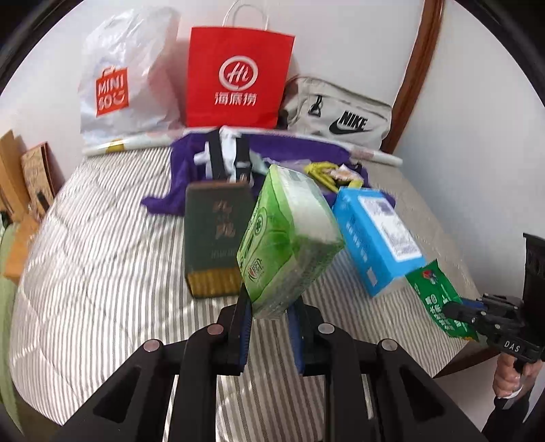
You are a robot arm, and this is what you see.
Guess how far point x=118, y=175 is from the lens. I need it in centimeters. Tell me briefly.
Somewhere near 30.8 centimetres.

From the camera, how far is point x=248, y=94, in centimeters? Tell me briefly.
The camera is 40.0 centimetres from point x=248, y=94.

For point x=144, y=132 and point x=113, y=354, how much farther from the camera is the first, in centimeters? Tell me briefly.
About 20.9 centimetres further away.

